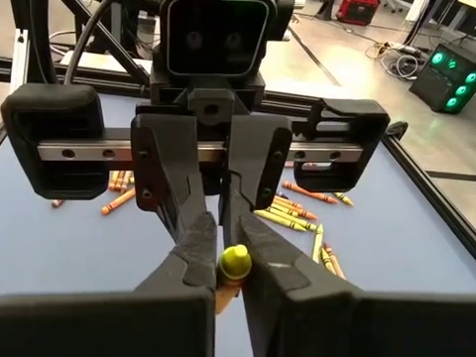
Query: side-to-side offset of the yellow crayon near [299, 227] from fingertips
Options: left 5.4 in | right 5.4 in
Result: right 5.4 in
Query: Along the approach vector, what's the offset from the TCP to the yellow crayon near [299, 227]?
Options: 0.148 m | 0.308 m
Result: 0.308 m
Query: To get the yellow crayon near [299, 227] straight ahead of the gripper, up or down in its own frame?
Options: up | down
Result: down
